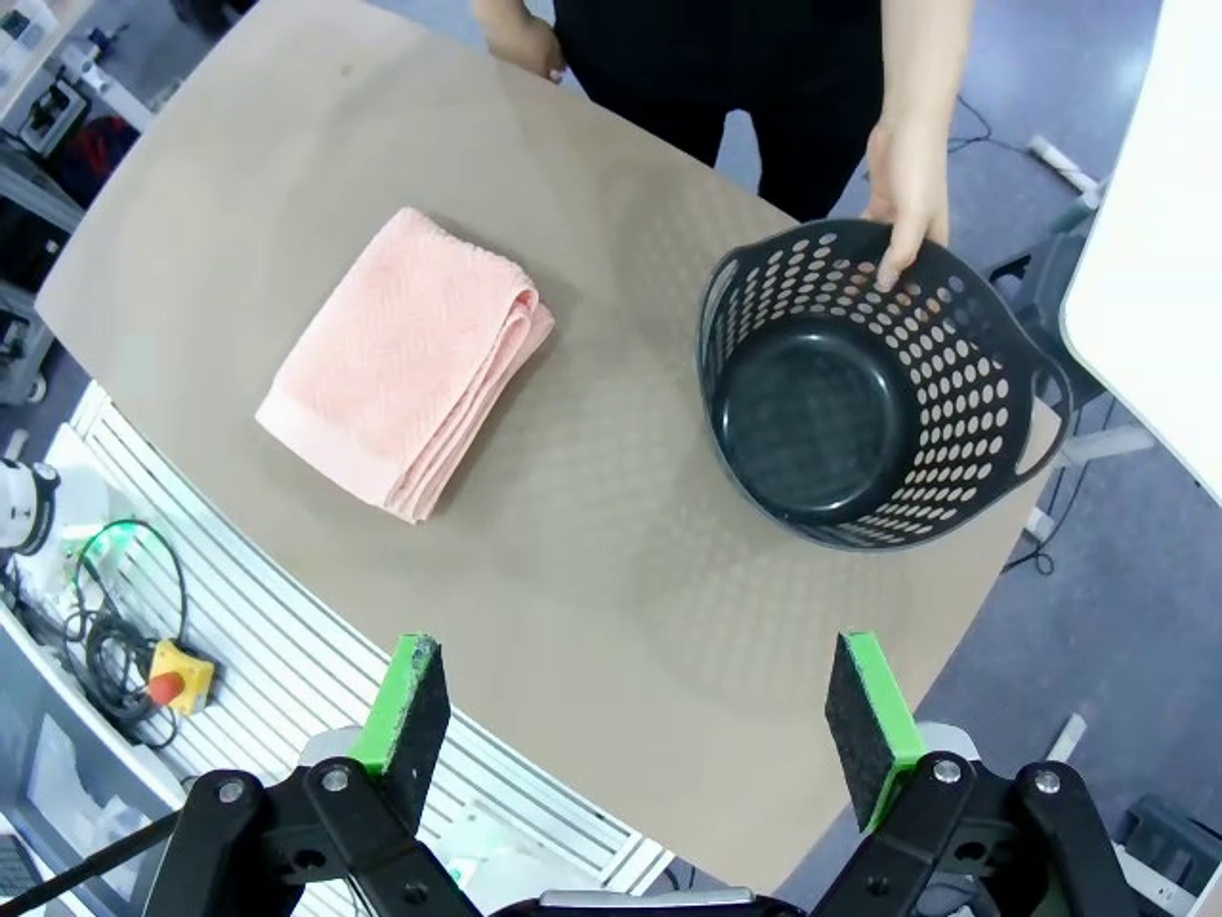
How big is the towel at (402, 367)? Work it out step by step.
Real size ≈ 25.2 cm
Opposite edges: (330, 477), (481, 249)
Apparent size = √((481 − 330)² + (477 − 249)²) = 273 px
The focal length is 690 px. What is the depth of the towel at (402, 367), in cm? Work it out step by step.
Depth = focal length × real size / apparent size = 690 × 25.2 / 273 = 63.7 cm
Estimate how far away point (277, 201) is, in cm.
70.4
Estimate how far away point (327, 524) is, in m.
0.66
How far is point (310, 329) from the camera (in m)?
0.62
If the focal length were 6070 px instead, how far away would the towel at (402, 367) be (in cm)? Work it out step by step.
Depth = focal length × real size / apparent size = 6070 × 25.2 / 273 = 560.3 cm
